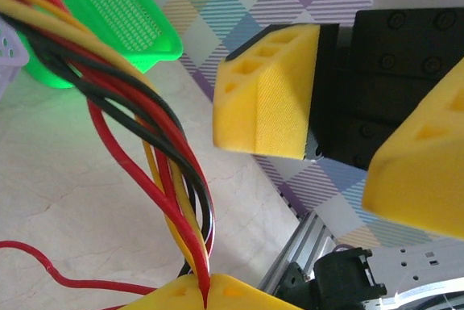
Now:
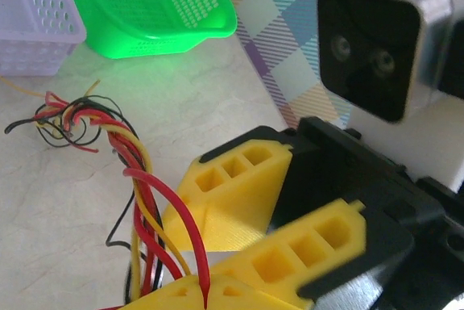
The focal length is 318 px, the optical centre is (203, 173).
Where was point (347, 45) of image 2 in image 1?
moved
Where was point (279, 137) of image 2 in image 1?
moved
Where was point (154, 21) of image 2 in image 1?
hidden
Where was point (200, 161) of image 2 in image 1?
moved
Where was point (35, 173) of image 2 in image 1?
out of view
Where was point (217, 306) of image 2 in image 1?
on the gripper
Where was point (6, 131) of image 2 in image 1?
out of view
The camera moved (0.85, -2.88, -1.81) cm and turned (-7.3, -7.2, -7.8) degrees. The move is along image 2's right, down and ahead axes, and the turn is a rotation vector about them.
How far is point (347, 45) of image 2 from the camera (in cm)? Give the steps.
Same point in image 1: it moved, so can't triangulate
Depth ~ 11.2 cm
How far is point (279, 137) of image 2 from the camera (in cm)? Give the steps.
Same point in image 1: it moved, so can't triangulate
Depth ~ 14.3 cm
